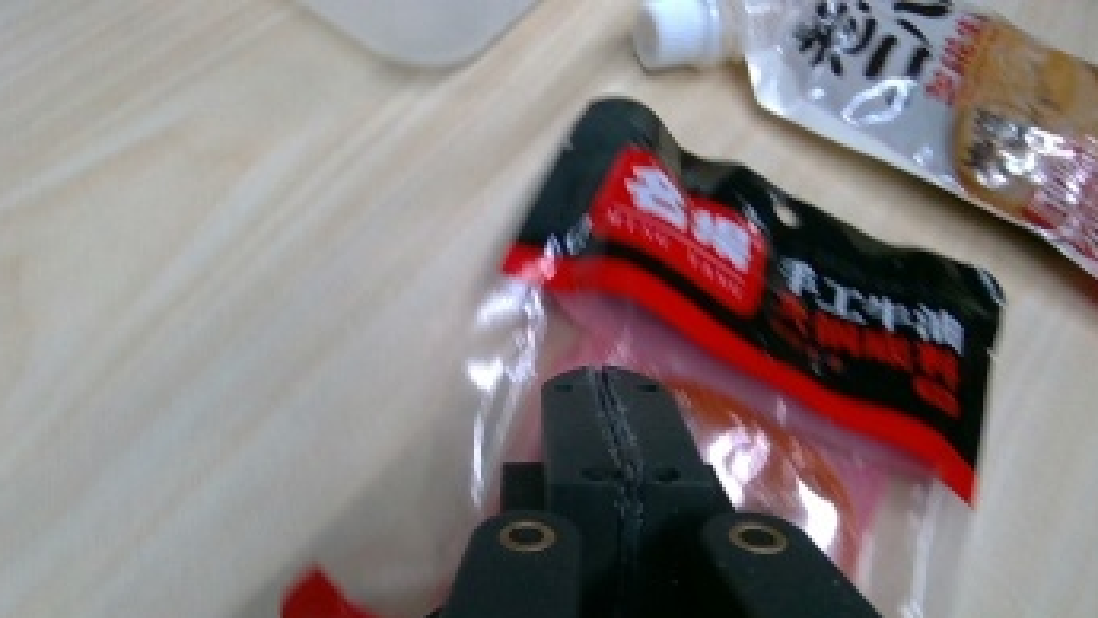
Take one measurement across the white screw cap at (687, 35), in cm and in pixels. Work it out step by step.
Physical size ≈ 2.4 cm
Edge pixels: (634, 35), (724, 35)
Size in pixels = 724 - 634 = 90 px
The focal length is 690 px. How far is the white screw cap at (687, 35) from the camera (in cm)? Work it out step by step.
Depth = focal length * physical size / size in pixels = 690 * 2.4 / 90 = 18.4 cm
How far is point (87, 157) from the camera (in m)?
0.16
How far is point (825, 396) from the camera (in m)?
0.14
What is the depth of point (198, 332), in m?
0.14
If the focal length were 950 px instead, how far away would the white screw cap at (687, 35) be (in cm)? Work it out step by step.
Depth = focal length * physical size / size in pixels = 950 * 2.4 / 90 = 25.3 cm
